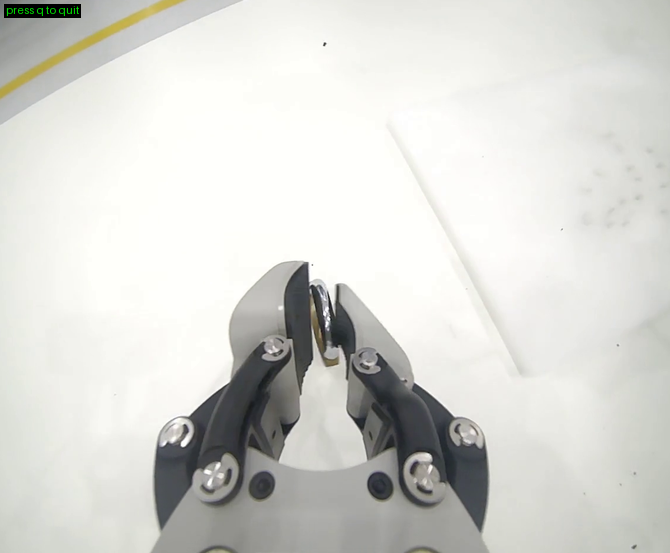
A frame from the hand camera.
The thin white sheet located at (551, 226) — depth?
19.2 cm, roughly.
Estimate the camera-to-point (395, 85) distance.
I'd say 22.3 cm.
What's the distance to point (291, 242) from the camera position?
18.8 cm from the camera.
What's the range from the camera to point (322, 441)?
Roughly 15.6 cm from the viewpoint.
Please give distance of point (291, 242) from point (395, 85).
Straight line: 15.2 cm.
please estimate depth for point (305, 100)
I'd say 21.9 cm.
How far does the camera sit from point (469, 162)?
The depth is 20.4 cm.
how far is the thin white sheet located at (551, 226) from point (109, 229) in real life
They're about 30.5 cm apart.
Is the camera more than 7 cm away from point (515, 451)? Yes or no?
Yes
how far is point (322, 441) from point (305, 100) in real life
Approximately 23.9 cm.
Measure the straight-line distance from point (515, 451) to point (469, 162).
Around 19.1 cm.
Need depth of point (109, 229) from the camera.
Around 18.8 cm.
